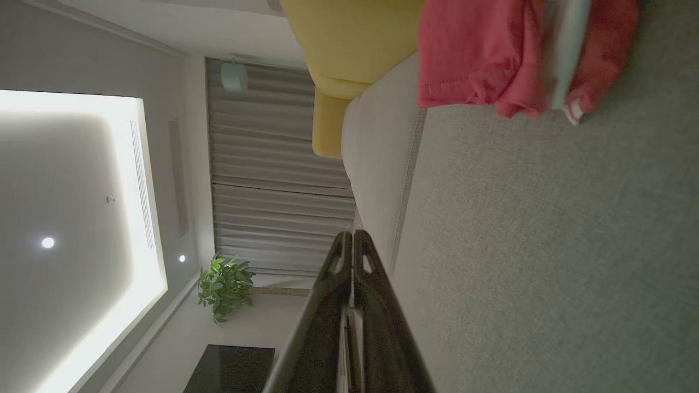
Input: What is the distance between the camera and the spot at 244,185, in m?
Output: About 3.72 m from the camera.
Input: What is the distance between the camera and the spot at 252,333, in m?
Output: About 3.10 m from the camera.
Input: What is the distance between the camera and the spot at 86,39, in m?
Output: About 1.89 m from the camera.
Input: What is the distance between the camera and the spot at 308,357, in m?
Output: About 0.06 m from the camera.
